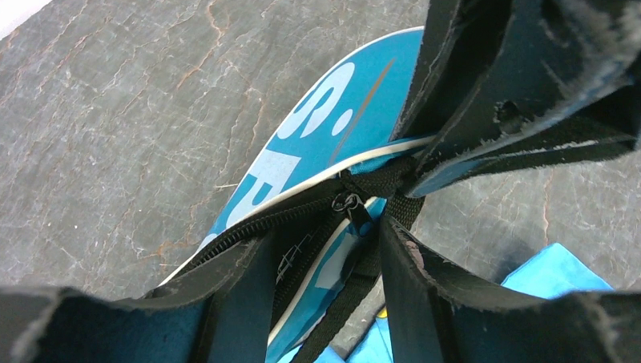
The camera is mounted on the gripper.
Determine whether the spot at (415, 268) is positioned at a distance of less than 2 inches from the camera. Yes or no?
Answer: No
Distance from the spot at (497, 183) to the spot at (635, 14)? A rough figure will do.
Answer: The spot at (635, 14) and the spot at (497, 183) are 13 inches apart.
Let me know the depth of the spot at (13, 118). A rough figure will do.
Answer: The camera sees the spot at (13, 118) at a depth of 14 inches.
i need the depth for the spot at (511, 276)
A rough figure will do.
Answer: The distance from the camera to the spot at (511, 276) comes out to 12 inches.
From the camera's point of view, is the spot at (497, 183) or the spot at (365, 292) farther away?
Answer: For the spot at (365, 292) versus the spot at (497, 183), the deeper object is the spot at (497, 183).
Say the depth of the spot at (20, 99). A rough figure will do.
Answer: The depth of the spot at (20, 99) is 15 inches.
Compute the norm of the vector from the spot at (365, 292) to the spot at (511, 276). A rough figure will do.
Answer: distance from the spot at (365, 292) to the spot at (511, 276) is roughly 8 inches
